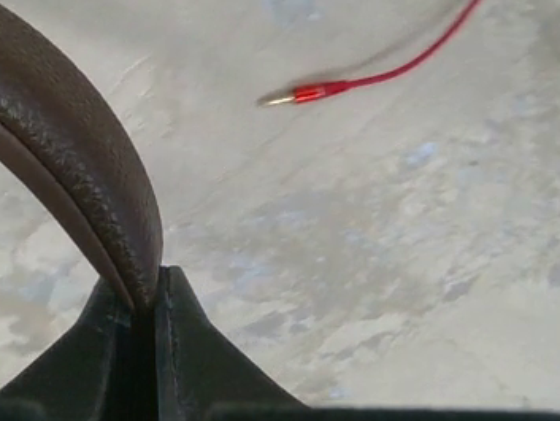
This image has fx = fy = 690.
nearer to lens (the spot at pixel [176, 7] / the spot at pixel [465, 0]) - the spot at pixel [176, 7]
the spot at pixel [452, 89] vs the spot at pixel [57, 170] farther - the spot at pixel [452, 89]
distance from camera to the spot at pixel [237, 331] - 14 inches
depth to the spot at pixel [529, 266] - 17 inches
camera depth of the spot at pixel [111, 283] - 4 inches
